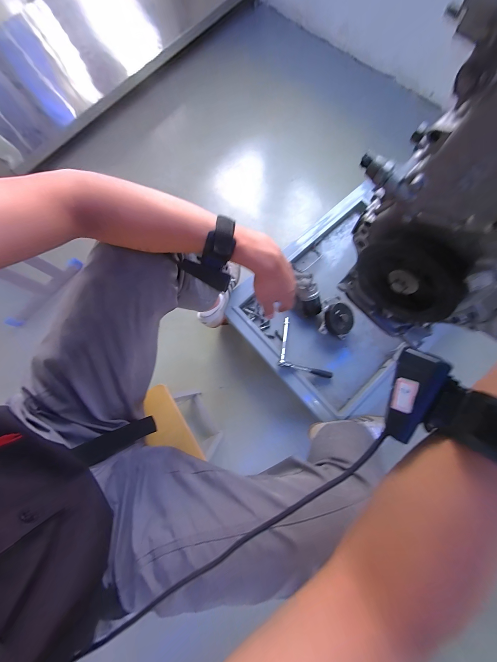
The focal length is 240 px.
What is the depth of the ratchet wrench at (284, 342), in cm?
79.7
